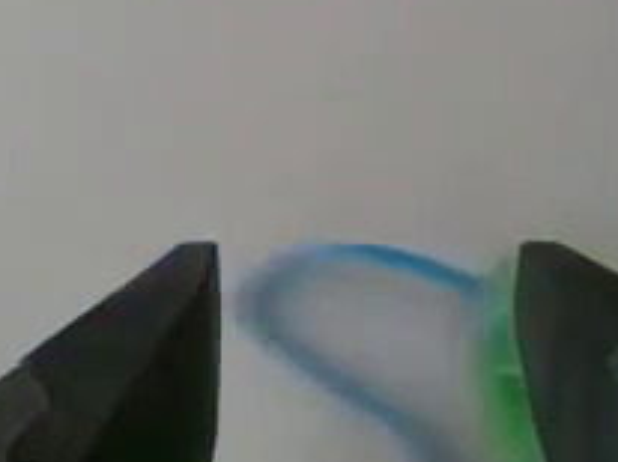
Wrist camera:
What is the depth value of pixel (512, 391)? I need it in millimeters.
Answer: Maybe 176 mm.
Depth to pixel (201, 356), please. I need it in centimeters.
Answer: The depth is 9.3 cm.
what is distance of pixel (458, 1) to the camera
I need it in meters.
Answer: I'd estimate 0.192 m.
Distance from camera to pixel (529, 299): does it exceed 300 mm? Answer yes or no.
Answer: No.
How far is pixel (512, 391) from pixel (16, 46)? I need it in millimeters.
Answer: Straight line: 135 mm.
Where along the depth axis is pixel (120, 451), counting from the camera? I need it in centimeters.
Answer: Depth: 6.7 cm.
